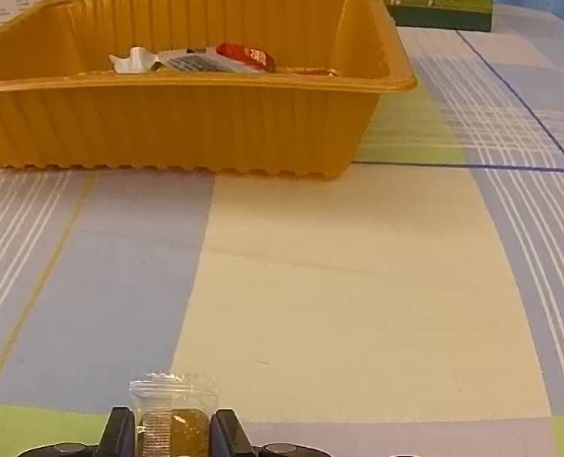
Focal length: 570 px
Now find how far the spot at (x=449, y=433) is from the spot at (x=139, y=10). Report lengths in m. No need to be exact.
0.38 metres

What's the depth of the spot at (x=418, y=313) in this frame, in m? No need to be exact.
0.23 metres

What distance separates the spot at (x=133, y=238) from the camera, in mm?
272 millimetres

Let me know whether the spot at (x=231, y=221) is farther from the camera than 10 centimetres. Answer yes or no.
yes

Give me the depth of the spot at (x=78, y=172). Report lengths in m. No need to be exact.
0.32 metres

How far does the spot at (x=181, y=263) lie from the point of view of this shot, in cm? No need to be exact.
26 centimetres

